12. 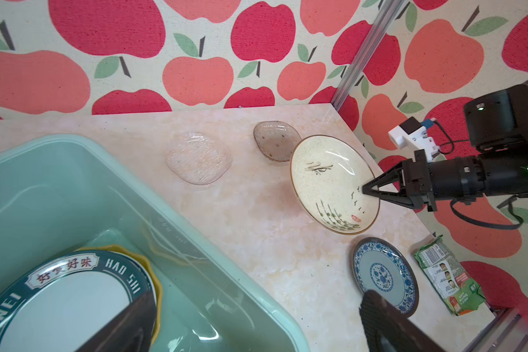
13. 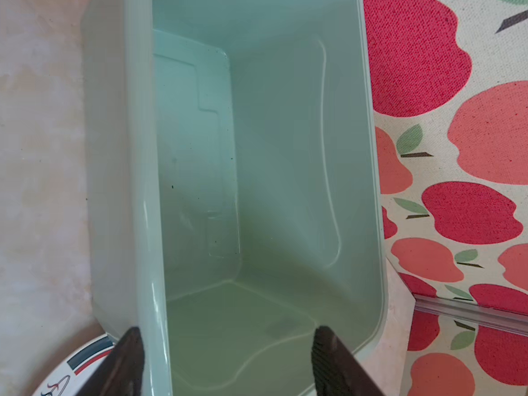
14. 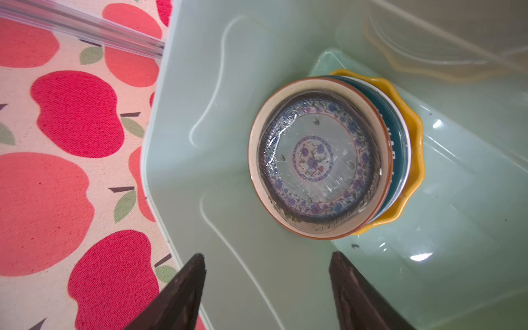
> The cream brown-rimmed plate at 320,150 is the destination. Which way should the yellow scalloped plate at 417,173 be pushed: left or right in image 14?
left
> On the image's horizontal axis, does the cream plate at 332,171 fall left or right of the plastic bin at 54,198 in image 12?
right
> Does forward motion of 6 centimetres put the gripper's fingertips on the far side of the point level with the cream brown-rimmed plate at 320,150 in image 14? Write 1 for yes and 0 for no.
0
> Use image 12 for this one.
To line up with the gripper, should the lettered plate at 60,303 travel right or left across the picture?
right
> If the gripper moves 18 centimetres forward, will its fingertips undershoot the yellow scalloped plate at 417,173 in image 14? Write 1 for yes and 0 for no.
0
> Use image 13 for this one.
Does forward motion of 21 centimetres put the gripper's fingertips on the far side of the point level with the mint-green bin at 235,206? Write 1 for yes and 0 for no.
0
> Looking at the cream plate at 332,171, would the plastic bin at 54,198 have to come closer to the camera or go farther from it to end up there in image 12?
farther
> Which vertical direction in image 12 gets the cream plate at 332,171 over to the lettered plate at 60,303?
down
